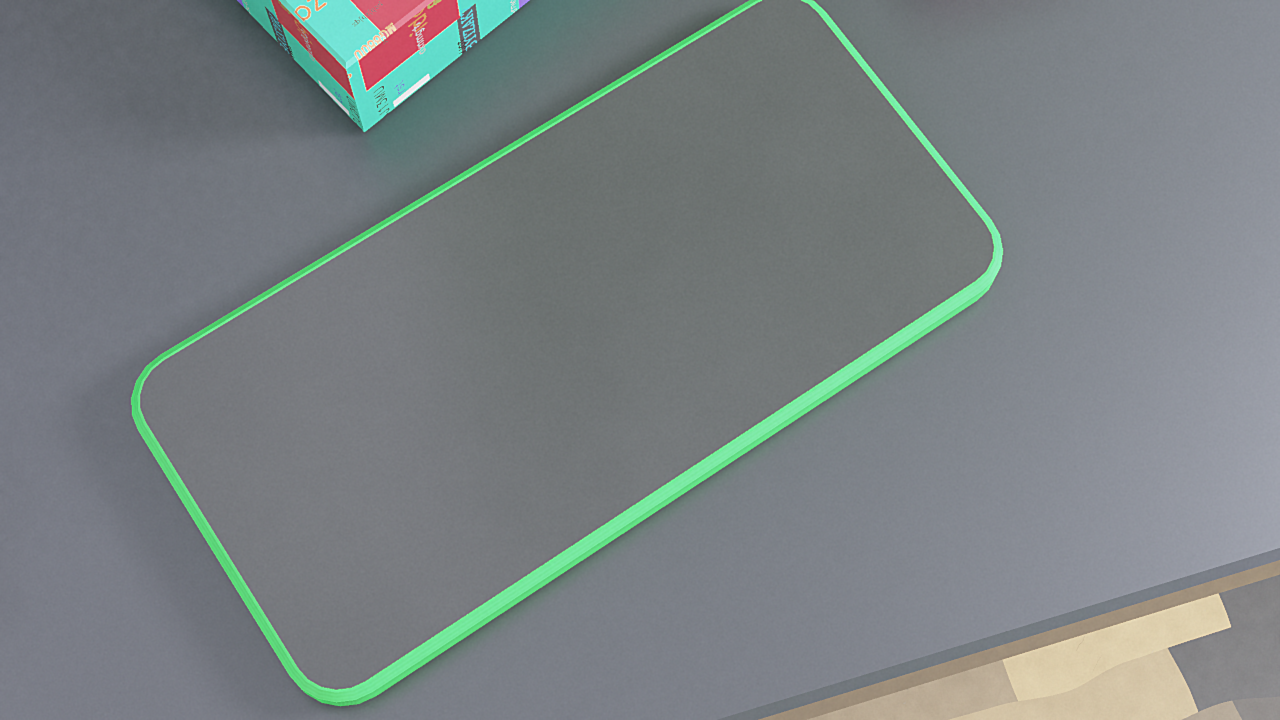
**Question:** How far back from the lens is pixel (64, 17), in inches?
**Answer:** 15.2 in

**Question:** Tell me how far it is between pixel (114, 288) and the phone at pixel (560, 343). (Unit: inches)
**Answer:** 3.6 in

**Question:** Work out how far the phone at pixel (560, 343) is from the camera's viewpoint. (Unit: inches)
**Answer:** 14.0 in

